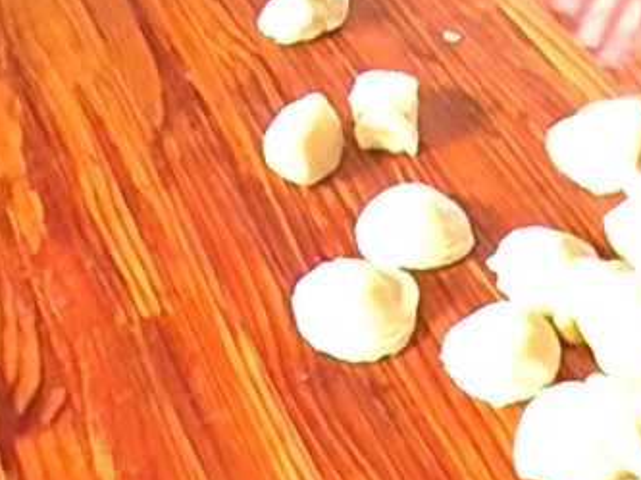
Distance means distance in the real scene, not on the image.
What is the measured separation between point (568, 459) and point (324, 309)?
0.21 metres

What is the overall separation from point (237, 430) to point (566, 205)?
0.35 meters

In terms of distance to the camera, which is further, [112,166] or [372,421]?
[112,166]

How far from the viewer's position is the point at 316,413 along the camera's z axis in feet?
2.46

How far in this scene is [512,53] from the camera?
1062 mm

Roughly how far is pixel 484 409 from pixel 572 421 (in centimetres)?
6.2

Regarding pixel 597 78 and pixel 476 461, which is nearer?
pixel 476 461

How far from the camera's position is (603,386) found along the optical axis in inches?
28.89

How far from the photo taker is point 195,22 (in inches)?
41.97

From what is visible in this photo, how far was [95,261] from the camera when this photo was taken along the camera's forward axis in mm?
848

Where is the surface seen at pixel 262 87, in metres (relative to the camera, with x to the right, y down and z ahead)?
(-0.053, -0.141, 1.037)

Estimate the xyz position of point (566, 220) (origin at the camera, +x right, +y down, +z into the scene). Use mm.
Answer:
(202, -16, 894)

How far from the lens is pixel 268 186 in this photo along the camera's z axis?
0.92 meters

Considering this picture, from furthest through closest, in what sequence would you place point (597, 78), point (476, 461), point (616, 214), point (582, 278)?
point (597, 78) > point (616, 214) > point (582, 278) > point (476, 461)

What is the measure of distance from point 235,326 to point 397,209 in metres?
0.16

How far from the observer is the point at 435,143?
96.6 centimetres

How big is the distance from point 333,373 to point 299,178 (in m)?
0.21

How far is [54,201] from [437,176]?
1.032ft

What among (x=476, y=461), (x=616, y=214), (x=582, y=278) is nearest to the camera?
(x=476, y=461)

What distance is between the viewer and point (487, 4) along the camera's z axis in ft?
3.66

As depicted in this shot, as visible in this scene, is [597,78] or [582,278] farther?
[597,78]

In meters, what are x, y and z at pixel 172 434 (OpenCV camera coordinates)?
(-0.098, 0.129, 0.742)

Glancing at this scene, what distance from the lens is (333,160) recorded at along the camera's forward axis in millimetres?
939
